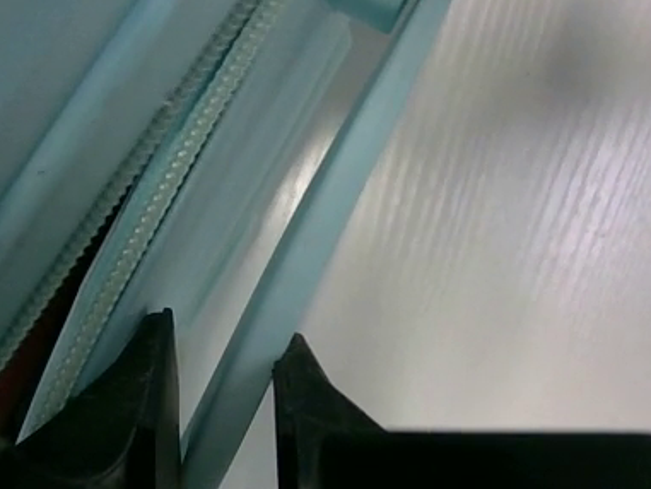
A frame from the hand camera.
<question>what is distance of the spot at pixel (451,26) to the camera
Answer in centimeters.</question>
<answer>22</answer>
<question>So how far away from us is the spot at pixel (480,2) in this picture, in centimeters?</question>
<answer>22</answer>
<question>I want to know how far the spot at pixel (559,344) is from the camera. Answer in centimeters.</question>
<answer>22</answer>
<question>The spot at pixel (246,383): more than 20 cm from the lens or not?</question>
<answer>no</answer>
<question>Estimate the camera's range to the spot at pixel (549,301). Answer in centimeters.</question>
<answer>22</answer>
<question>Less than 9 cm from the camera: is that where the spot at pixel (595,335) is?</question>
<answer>no</answer>
